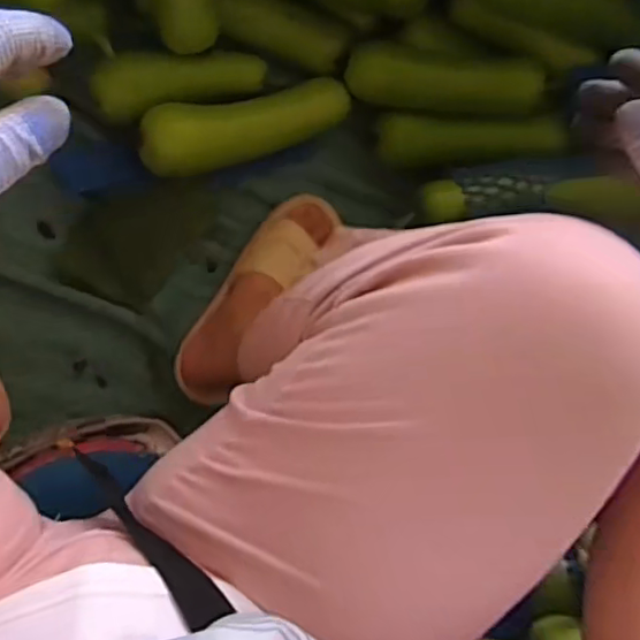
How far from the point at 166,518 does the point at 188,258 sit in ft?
1.137

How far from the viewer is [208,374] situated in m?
0.625

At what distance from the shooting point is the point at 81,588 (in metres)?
0.343

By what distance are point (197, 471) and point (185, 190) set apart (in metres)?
0.358

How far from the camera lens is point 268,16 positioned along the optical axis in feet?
2.189

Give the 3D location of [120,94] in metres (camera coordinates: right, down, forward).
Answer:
(-0.198, -0.223, 0.629)

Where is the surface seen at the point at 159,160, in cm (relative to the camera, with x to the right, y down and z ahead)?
(-15.8, -15.6, 63.5)

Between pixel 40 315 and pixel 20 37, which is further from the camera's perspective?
pixel 40 315

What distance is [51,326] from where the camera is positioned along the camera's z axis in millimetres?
667

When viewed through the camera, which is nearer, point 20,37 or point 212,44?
point 20,37

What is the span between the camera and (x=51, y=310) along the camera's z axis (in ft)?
2.169

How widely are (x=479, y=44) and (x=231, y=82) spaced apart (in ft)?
0.863

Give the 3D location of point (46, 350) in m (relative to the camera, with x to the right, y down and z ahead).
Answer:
(-0.287, 0.032, 0.675)

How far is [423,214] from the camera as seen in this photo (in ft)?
2.331

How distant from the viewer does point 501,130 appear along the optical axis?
2.256 ft

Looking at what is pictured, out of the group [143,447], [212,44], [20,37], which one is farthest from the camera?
[212,44]

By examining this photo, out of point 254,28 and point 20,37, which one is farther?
point 254,28

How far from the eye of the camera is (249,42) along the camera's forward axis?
67.0 cm

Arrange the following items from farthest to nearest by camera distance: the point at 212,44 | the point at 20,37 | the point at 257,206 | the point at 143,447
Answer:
the point at 257,206 → the point at 212,44 → the point at 143,447 → the point at 20,37

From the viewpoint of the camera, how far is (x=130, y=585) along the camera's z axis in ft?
1.170

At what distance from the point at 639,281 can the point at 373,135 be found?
18.30 inches

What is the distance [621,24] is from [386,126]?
9.67 inches

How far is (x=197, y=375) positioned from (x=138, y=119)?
26.1 centimetres
